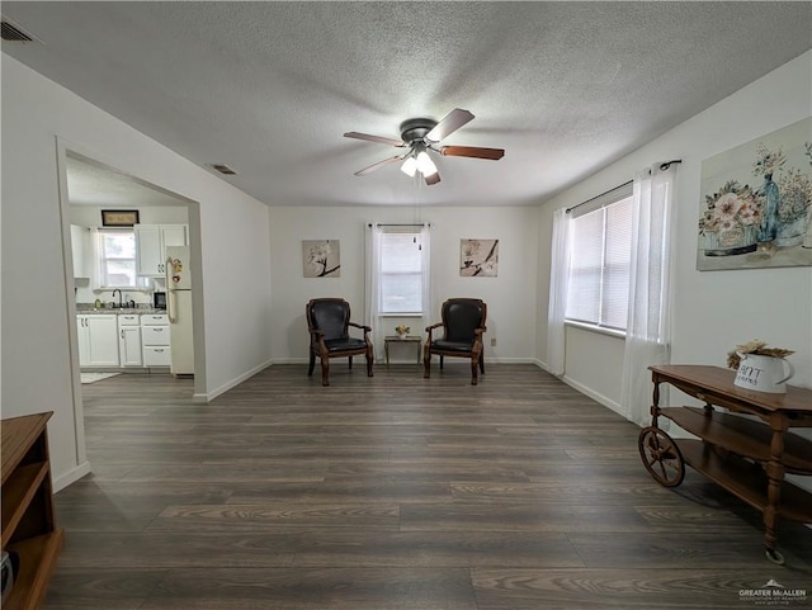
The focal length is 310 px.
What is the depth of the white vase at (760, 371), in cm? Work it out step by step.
Endpoints: (736, 370), (791, 378)
Real span ≈ 25.3 cm
Span in the image = √((791 − 736)² + (378 − 370)²) = 56 px
Depth = focal length × real span ÷ span in the image = 310 × 25.3 ÷ 56 = 140.1 cm
